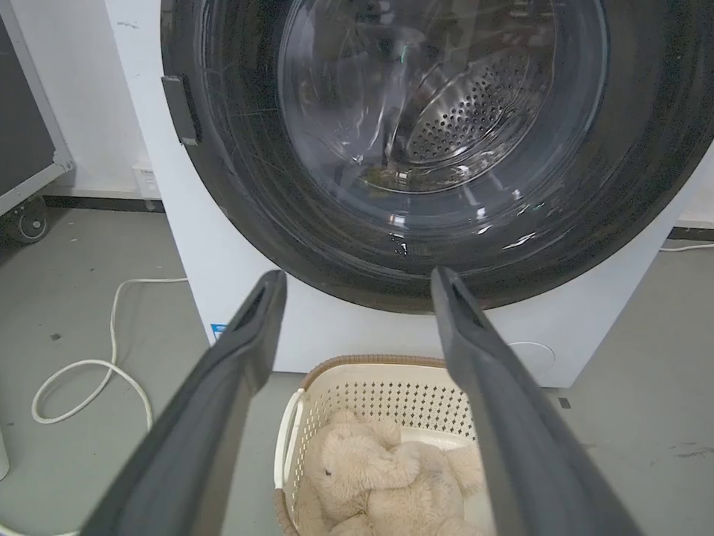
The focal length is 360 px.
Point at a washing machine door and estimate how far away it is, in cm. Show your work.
Position in the image: (654, 185)
Endpoints: (190, 157), (701, 157)
Span in the image = 701 - 190 = 511 px
Physical span ~ 47.1 cm
Depth = focal length * physical span / span in the image = 360 * 47.1 / 511 = 33.2 cm
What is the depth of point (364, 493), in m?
0.41
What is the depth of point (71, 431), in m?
0.56
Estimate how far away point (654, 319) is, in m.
0.78
